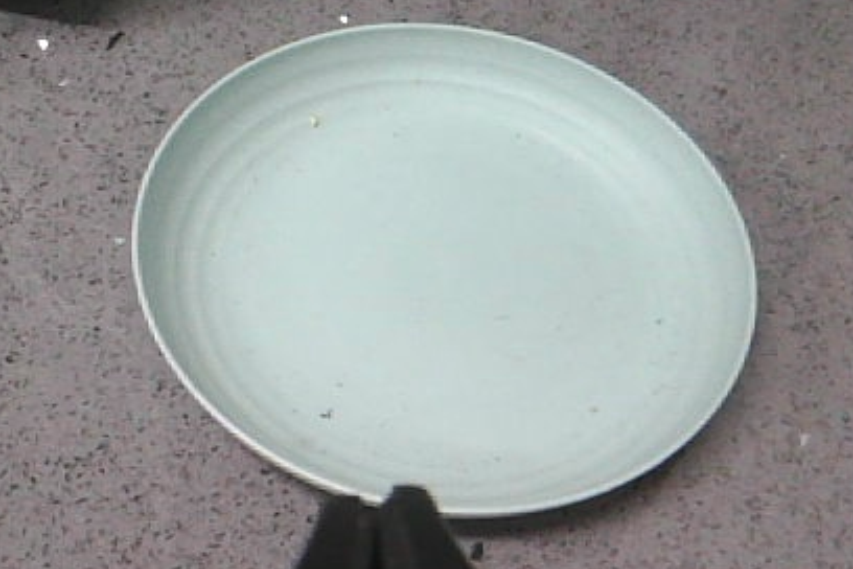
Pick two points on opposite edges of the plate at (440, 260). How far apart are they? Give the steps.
Real size ≈ 20.1 cm
Opposite edges: (134, 214), (752, 322)
Size in the image = √((752 - 134)² + (322 - 214)²) = 627 px
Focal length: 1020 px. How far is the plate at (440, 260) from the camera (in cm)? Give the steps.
Distance = focal length × real size / size in the image = 1020 × 20.1 / 627 = 32.7 cm
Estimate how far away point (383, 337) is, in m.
0.337
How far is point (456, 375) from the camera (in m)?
0.332
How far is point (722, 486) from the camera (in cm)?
32.0
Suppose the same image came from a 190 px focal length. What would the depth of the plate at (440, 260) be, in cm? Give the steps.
Distance = focal length × real size / size in the image = 190 × 20.1 / 627 = 6.1 cm
